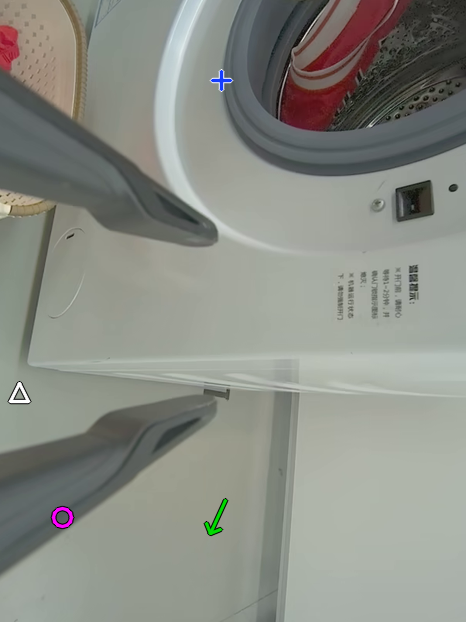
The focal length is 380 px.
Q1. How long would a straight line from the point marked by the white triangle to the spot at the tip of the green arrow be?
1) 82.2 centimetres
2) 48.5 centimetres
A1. 2)

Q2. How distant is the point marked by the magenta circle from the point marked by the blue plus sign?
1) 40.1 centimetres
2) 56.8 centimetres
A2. 1)

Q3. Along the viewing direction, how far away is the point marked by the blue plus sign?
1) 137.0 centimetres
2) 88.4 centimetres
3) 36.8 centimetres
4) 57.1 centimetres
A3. 3)

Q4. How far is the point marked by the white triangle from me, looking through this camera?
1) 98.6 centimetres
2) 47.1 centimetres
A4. 2)

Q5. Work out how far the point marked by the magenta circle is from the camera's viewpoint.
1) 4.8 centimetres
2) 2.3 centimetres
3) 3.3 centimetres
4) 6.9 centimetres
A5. 4)

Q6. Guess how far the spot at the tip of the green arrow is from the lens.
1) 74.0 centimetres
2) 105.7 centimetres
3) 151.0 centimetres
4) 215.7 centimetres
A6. 1)

